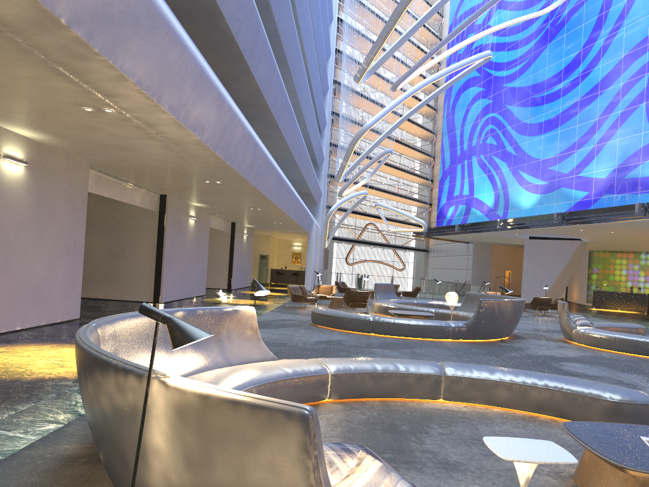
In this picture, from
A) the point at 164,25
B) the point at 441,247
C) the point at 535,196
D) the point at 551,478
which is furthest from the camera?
the point at 441,247

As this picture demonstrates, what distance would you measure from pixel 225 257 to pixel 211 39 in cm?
1612

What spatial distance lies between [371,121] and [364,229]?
2610cm

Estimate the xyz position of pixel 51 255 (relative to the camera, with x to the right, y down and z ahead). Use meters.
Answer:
(-5.34, -0.15, 10.98)

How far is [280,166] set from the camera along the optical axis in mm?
30418

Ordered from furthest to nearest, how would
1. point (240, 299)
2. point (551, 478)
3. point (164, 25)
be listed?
point (240, 299) > point (164, 25) > point (551, 478)

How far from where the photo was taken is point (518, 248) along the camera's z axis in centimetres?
5048

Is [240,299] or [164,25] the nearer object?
[164,25]

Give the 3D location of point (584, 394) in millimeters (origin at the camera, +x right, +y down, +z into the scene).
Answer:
(2671, 1348, 5766)

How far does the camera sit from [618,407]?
5539 mm

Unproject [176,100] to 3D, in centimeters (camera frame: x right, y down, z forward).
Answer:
(-203, -223, 772)

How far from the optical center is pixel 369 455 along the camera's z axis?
8.04 feet

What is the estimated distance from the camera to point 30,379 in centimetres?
640

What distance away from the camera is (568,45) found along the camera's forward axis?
29.3 m

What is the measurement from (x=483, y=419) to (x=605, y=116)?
25028 millimetres

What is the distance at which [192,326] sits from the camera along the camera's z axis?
2.28 meters

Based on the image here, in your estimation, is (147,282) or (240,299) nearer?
(147,282)

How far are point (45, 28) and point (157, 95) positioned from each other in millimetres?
2158

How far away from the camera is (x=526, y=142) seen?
32375 millimetres

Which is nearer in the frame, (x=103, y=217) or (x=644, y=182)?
(x=103, y=217)

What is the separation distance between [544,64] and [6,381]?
31908 millimetres

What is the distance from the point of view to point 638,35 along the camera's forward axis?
2472 cm

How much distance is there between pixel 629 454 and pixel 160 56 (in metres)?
6.20
